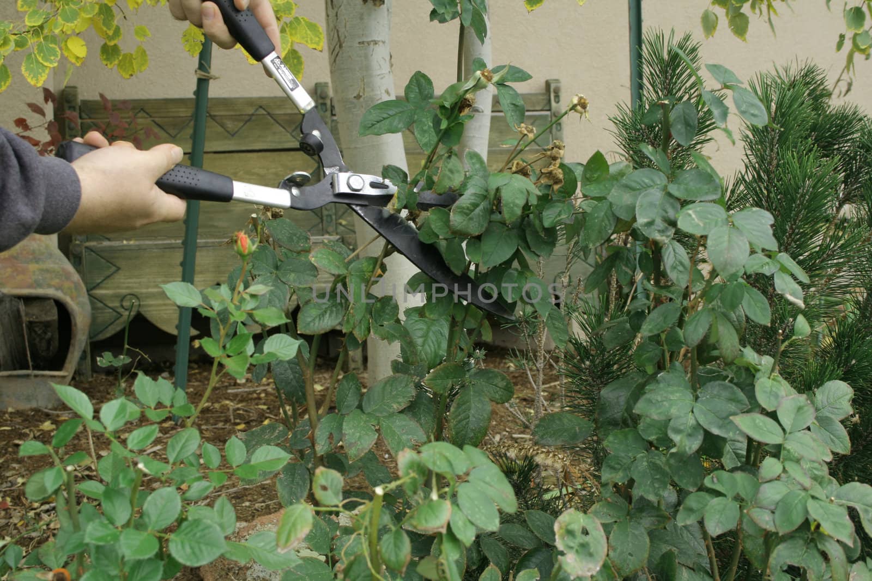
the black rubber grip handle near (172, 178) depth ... 111 cm
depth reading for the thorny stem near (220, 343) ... 99 cm
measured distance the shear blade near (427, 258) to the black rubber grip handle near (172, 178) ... 27 cm
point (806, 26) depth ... 285 cm
